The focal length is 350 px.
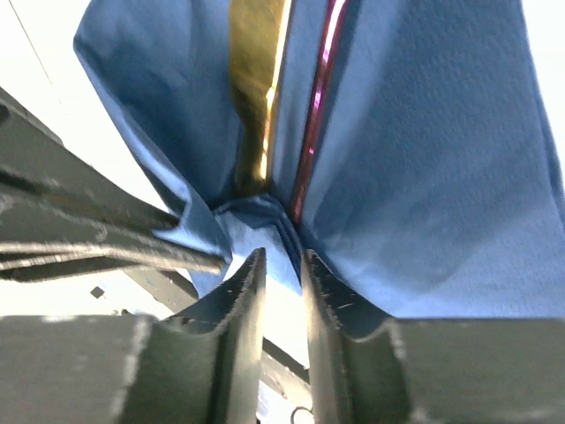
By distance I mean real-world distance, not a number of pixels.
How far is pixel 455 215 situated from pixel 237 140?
0.292 ft

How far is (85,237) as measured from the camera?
10.0 centimetres

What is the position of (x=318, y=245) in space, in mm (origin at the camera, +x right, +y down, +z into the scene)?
(15, 15, 156)

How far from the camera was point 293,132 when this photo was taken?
0.12 metres

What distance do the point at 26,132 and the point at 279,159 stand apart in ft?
0.27

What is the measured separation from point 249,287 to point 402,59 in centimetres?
7.5

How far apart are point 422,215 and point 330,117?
4.4cm

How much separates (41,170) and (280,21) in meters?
0.08

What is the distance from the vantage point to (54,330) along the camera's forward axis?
34 mm

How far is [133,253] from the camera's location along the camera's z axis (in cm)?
11.3

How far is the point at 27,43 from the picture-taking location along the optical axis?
0.20m

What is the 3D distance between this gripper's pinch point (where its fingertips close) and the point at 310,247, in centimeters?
1.7

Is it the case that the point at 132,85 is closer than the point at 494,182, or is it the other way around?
the point at 494,182

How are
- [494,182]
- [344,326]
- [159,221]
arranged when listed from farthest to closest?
[159,221] > [494,182] > [344,326]

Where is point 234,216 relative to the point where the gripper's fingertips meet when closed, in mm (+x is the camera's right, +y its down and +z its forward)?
(-24, -14, 21)

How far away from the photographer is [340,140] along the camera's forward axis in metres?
0.12

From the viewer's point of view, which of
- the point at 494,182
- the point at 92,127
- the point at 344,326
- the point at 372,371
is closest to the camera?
the point at 372,371

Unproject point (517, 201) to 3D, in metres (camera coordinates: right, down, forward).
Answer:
(0.064, -0.002, 0.095)

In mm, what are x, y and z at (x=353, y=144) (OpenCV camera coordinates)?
(22, -22, 113)

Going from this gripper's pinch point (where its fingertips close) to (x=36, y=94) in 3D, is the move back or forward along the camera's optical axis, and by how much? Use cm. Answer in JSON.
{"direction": "forward", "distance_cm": 9.3}

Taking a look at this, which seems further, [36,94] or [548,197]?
[36,94]

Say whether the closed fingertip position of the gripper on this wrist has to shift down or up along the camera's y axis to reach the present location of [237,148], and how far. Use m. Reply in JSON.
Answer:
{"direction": "up", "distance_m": 0.044}

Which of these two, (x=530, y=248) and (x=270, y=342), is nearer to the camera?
(x=530, y=248)

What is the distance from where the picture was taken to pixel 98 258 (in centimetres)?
13.1

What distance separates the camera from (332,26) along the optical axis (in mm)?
92

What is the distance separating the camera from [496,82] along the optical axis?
0.260 ft

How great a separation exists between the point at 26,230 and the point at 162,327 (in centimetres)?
7.5
